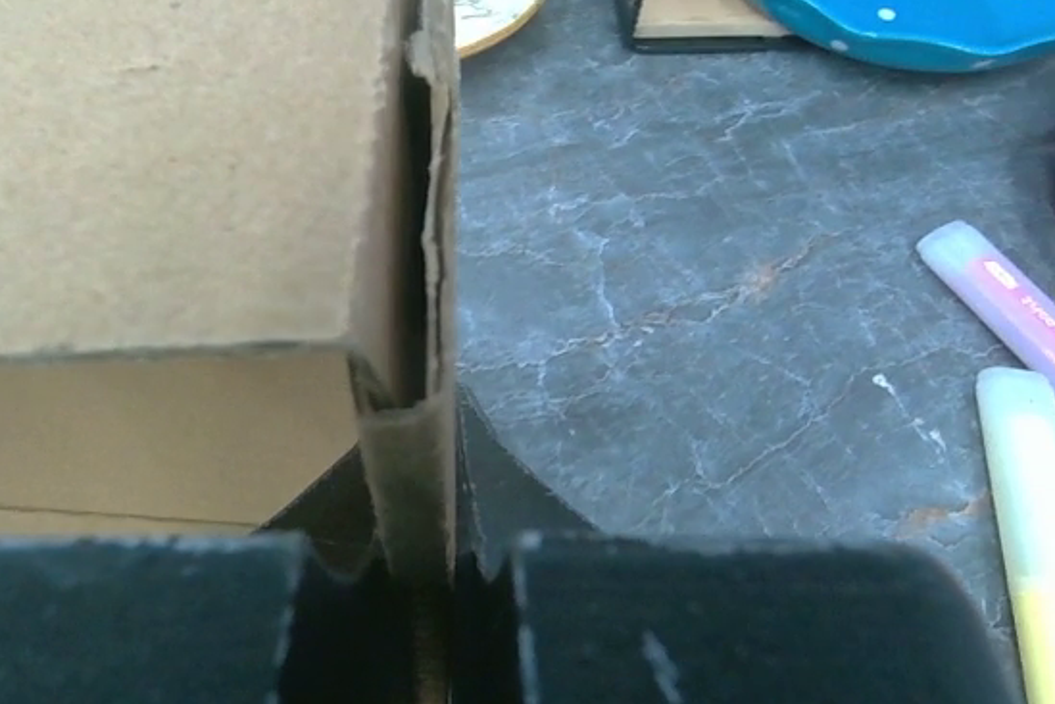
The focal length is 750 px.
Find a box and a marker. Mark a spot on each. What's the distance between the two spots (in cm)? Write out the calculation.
Box: pixel (145, 139), depth ≈ 6.7 cm
Marker: pixel (1015, 310), depth ≈ 26.8 cm
Gap in the image plane ≈ 23.4 cm
Depth gap = 26.8 − 6.7 = 20.1 cm
Distance = √(gap in the image plane² + depth gap²) = √(23.4² + 20.1²) = 30.8 cm
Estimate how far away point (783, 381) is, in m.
0.271
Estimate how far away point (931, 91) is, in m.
0.338
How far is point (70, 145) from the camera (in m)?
0.068
